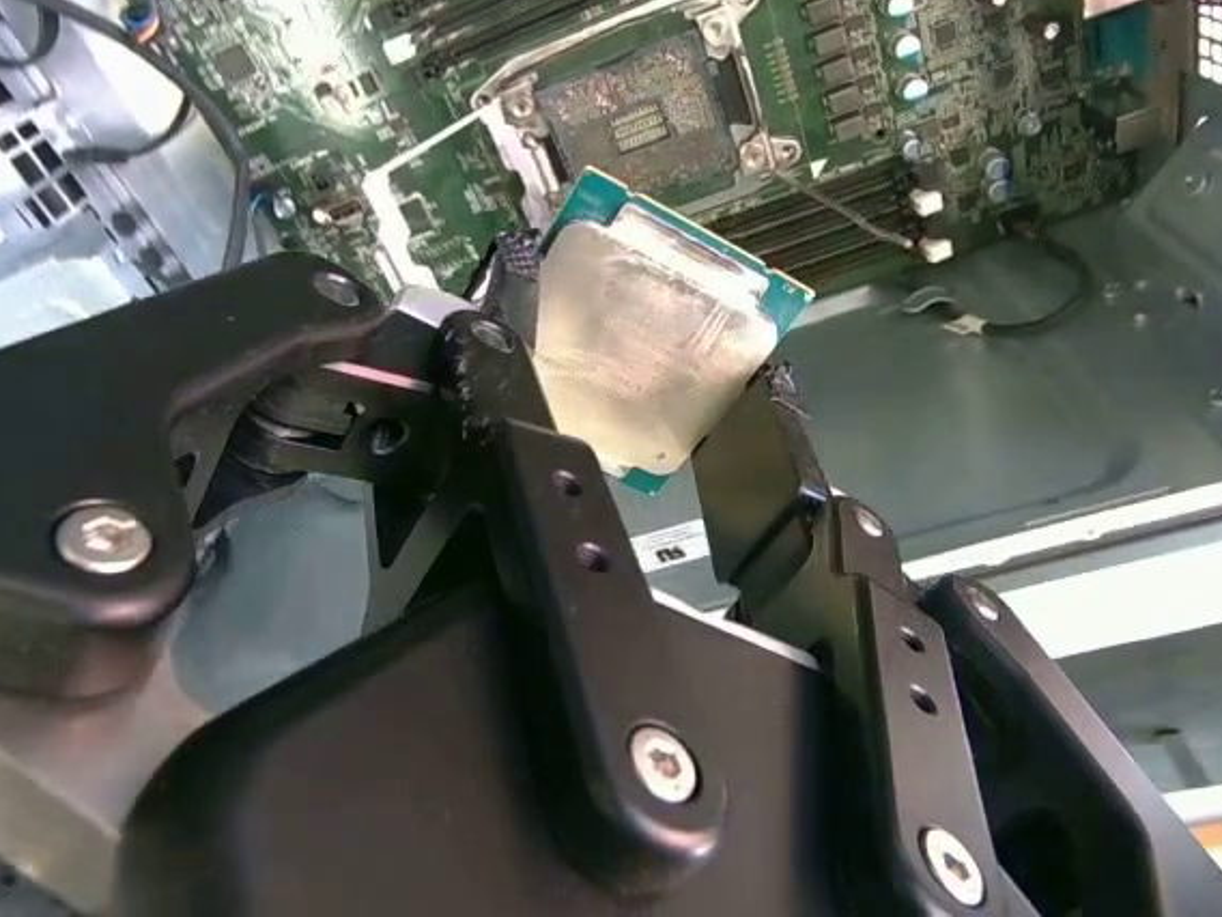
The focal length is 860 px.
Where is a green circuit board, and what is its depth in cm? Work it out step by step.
Pixel: (347, 13)
Edges: (205, 86), (1111, 86)
Size in pixels = 1111 - 205 = 906 px
True size ≈ 31.1 cm
Depth = focal length · true size / size in pixels = 860 · 31.1 / 906 = 29.5 cm
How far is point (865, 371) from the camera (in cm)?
30.1
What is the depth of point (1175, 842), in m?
0.09
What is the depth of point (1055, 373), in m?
0.26
